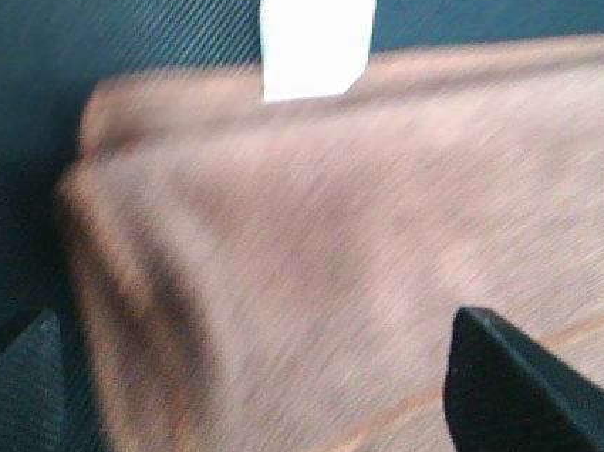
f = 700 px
From the fingertips, the distance to the small white tag @ (316, 6) comes to 114 millimeters.
